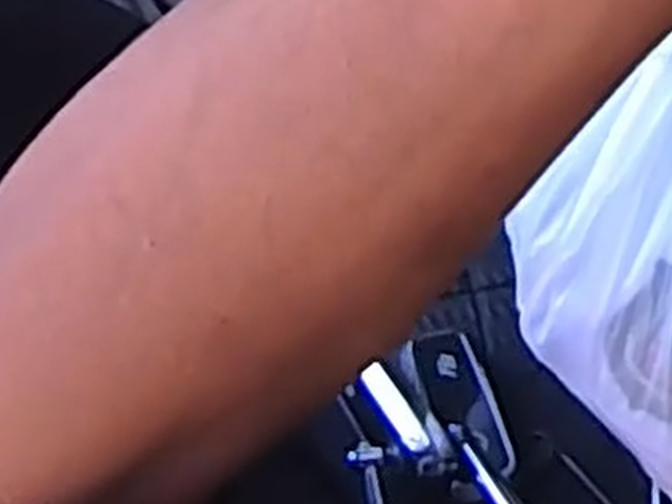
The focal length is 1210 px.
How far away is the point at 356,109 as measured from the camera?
21.8cm

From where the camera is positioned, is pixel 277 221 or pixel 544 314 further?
pixel 544 314

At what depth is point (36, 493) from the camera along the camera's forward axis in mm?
242

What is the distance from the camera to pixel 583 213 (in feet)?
1.561

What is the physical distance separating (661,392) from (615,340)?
0.028 meters

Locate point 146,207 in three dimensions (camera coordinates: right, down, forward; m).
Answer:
(-0.033, -0.008, 0.224)

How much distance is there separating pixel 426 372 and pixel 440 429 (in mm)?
58

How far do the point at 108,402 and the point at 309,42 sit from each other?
77 mm

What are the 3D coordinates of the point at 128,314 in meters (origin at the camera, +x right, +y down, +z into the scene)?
(-0.037, 0.011, 0.227)

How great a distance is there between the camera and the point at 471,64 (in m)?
0.214

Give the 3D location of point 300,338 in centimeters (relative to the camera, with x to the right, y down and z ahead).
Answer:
(-0.7, 1.7, 24.1)

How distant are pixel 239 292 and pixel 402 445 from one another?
1.391 feet

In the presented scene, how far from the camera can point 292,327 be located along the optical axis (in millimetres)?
236

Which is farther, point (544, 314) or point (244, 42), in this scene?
point (544, 314)

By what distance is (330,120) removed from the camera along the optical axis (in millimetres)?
219

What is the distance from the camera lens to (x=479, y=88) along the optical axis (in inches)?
8.49

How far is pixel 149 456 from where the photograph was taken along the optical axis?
0.813 ft

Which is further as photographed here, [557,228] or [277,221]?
[557,228]

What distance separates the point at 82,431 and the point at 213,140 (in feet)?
0.202

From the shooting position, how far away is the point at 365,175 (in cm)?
22.0
